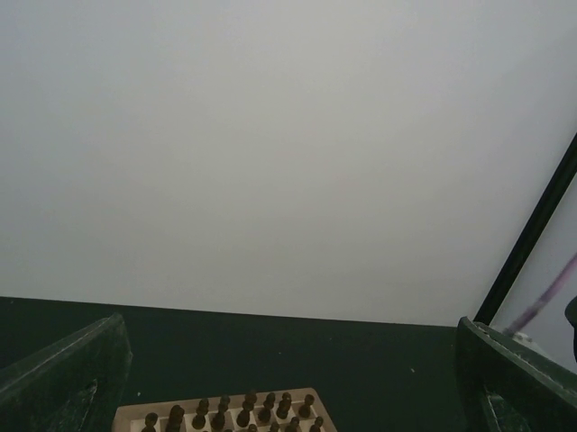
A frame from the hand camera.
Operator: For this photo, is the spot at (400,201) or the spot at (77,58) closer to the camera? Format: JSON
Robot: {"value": "spot at (77,58)"}
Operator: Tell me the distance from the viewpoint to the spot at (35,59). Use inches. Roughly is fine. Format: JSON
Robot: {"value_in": 19}
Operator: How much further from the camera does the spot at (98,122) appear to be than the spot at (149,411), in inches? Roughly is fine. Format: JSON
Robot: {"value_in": 4}
